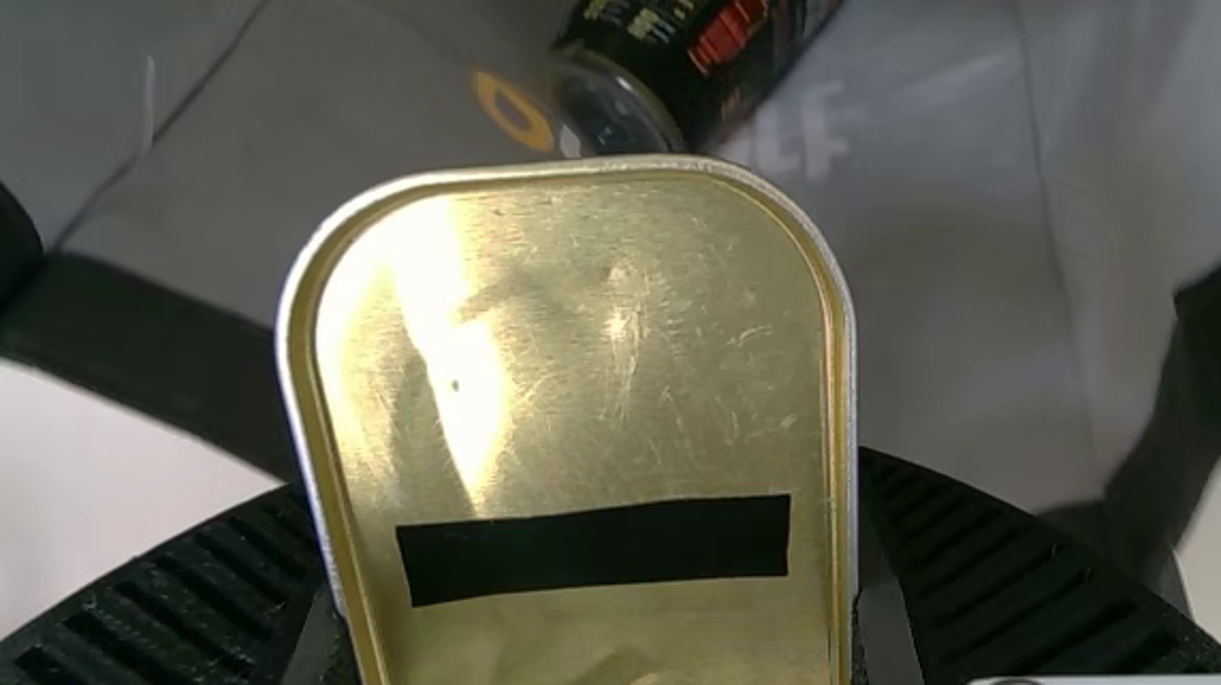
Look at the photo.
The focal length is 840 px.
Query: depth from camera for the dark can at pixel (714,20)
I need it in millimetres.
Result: 270 millimetres
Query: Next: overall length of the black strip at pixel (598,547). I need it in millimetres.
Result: 41 millimetres
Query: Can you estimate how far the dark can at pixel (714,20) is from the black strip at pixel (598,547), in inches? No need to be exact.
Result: 9 inches
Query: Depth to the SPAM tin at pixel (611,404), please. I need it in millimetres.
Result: 87 millimetres
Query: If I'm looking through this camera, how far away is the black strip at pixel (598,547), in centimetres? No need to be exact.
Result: 9 centimetres
